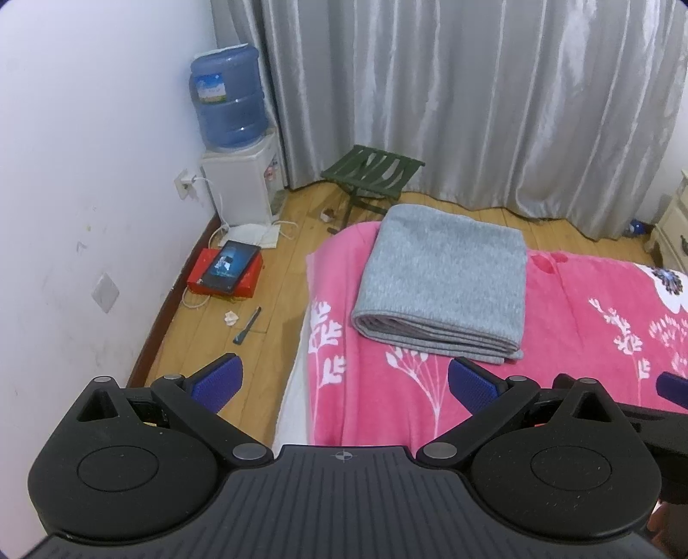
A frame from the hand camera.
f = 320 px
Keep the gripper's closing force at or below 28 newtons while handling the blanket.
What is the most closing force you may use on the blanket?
I may use at most 28 newtons of closing force.
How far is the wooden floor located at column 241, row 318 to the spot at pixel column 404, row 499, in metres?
1.071m
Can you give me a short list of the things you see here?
Folded grey blanket, pink bedding, water dispenser, stool, curtain, tablet
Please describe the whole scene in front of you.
I'm looking at a room with a wooden floor, a white wall and a long silvery curtain at the back. Nearby is a pink flowered bedspread with a folded grey blanket on it. To the left are a water dispenser, a small green stool and a dark tablet resting on something red.
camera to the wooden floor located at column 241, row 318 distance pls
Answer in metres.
1.048m
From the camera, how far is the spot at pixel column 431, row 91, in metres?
1.080m
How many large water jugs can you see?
I can see one large water jug.
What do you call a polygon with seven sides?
A heptagon
